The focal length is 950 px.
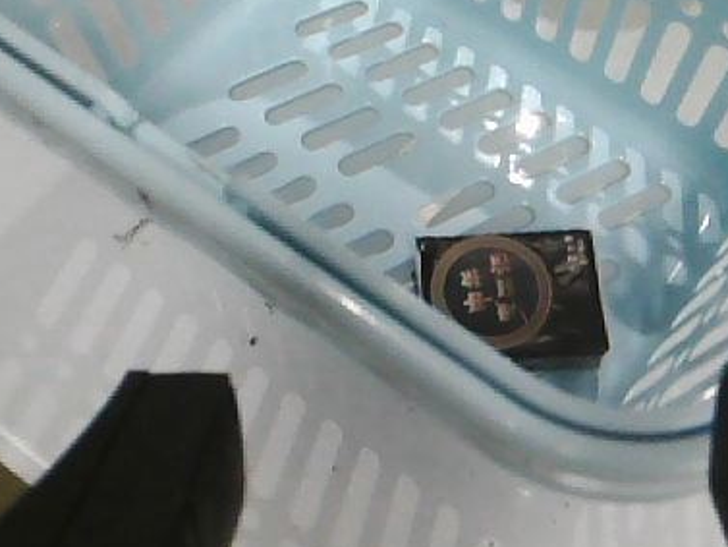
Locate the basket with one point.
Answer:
(423, 302)

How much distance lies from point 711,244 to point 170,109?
0.252 meters

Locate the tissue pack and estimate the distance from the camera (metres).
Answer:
[510, 298], 0.385 metres

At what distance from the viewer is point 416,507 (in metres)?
0.387

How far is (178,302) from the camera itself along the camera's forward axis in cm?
42.2

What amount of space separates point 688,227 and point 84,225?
0.271 meters

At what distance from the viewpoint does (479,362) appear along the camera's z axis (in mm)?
213

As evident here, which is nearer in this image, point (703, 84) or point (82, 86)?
point (82, 86)

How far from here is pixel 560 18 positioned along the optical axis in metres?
0.401

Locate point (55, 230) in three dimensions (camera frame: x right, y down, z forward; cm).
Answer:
(-13.5, -2.0, 43.7)

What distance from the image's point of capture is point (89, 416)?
15.97 inches

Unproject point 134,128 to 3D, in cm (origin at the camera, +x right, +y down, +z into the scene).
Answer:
(-5.7, -3.7, 24.4)

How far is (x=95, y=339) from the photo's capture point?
1.371 feet

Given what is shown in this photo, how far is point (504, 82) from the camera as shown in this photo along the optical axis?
0.452 metres

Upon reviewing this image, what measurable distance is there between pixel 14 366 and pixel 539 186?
237 mm

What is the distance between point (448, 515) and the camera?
0.386m

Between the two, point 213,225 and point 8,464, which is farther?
point 8,464

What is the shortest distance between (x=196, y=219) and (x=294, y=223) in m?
0.024

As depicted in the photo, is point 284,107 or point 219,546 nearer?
point 219,546
